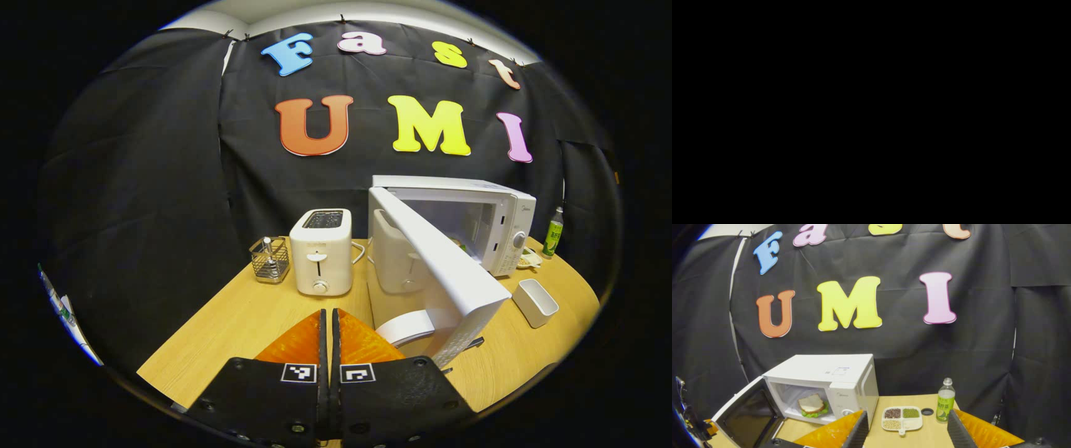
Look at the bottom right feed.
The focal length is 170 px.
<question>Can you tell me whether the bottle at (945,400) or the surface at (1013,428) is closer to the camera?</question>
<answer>Closer: the bottle at (945,400)</answer>
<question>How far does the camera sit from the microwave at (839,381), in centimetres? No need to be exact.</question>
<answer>Depth: 49 centimetres.</answer>
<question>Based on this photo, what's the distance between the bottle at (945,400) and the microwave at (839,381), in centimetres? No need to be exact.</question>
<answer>It comes to 36 centimetres.</answer>
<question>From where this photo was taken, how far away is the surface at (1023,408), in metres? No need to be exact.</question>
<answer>That's 0.53 metres.</answer>
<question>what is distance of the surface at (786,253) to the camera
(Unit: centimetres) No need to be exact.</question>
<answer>87 centimetres or so.</answer>
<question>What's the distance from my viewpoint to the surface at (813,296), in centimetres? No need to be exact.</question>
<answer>The surface at (813,296) sits about 90 centimetres away.</answer>
